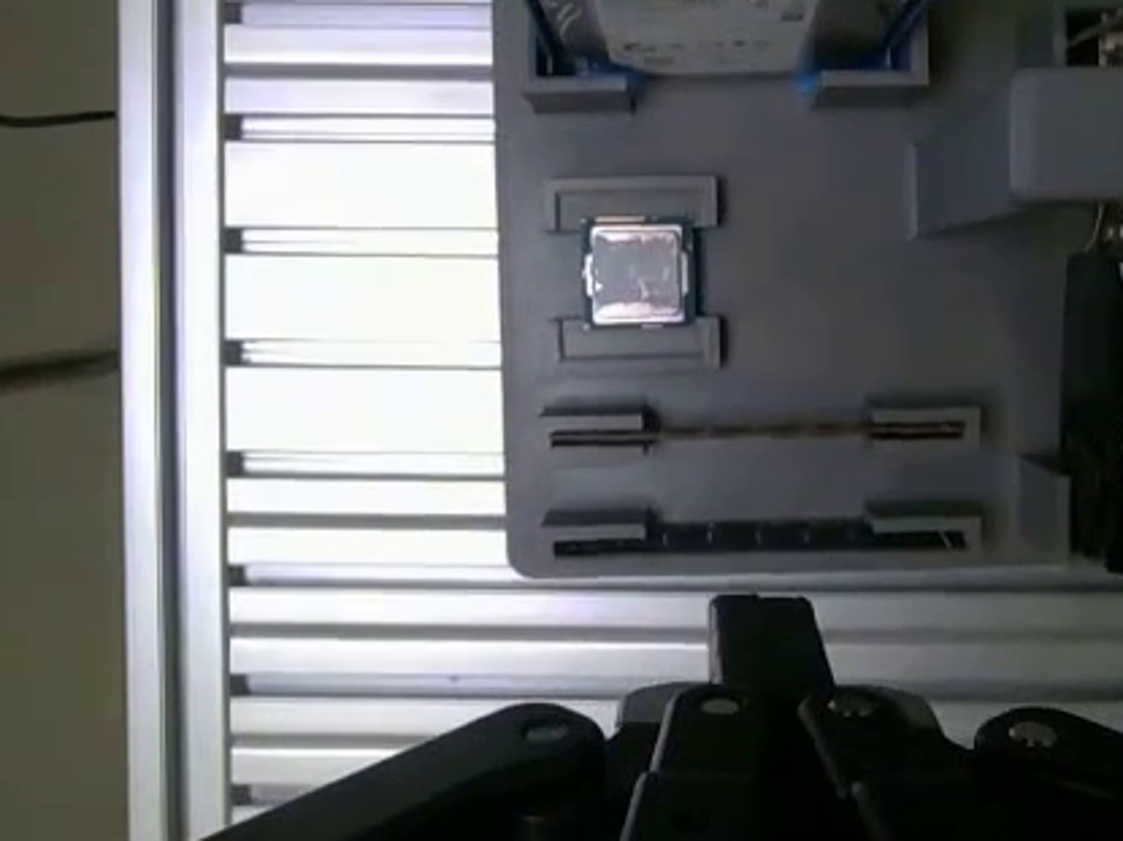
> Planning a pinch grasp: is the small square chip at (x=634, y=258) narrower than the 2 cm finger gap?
No
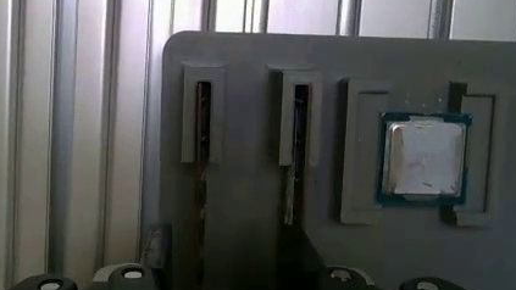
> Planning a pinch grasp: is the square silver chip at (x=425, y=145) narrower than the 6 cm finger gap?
Yes
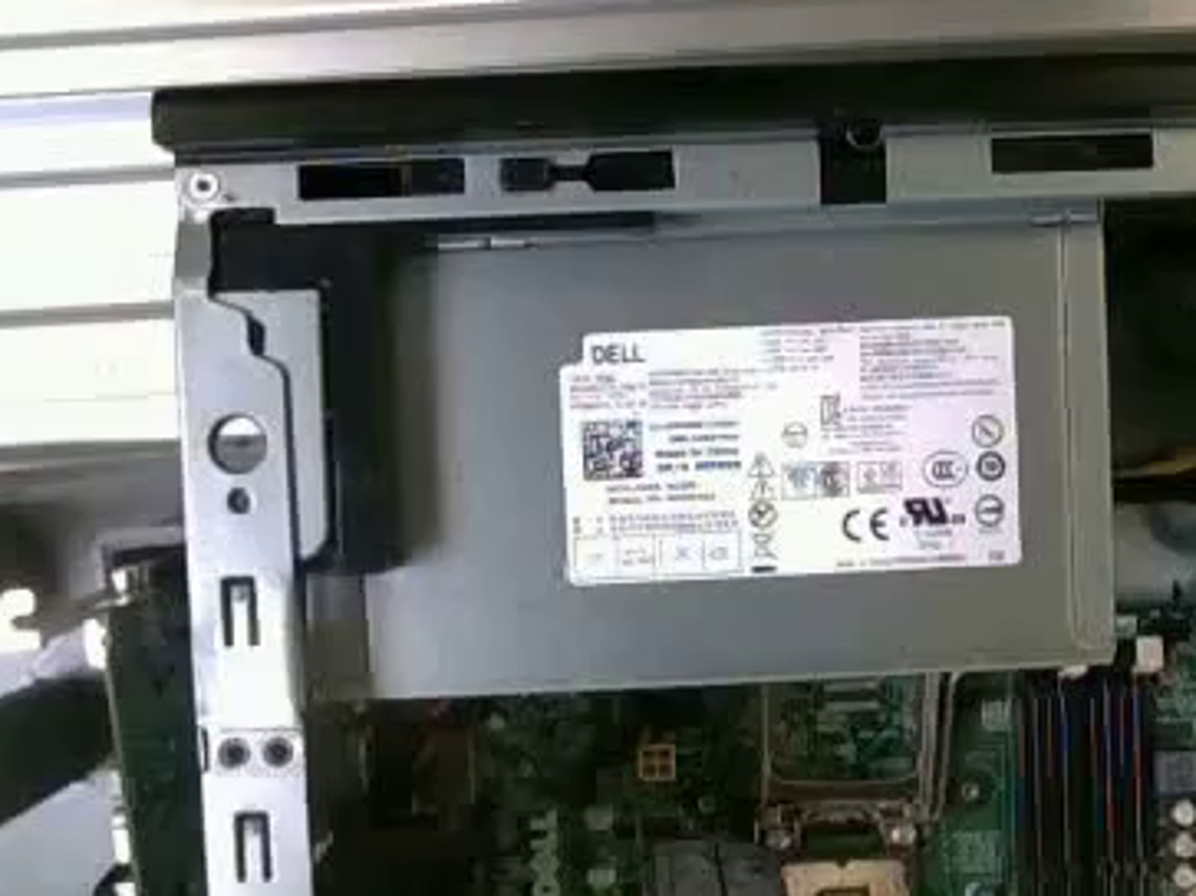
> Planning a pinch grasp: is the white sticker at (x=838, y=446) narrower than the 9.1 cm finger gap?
Yes
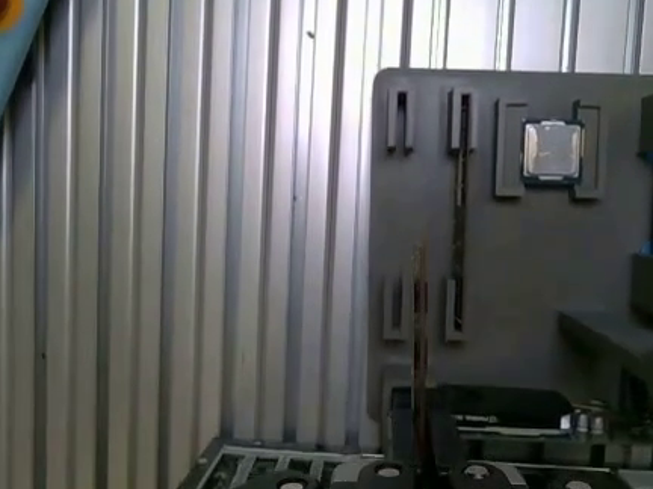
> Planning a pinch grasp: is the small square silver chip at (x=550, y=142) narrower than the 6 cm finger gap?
Yes
